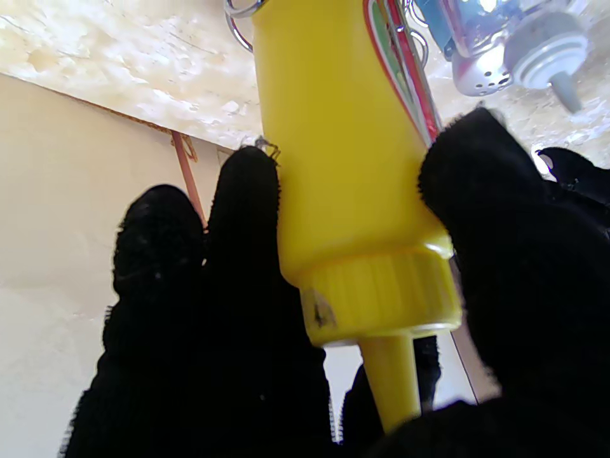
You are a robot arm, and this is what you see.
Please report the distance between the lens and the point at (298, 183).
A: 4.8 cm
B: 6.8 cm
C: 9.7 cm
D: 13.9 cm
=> C
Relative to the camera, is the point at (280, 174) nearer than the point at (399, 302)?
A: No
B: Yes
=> A
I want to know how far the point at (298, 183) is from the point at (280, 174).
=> 0.9 cm
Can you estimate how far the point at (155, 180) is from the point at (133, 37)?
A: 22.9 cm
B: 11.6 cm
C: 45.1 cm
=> B
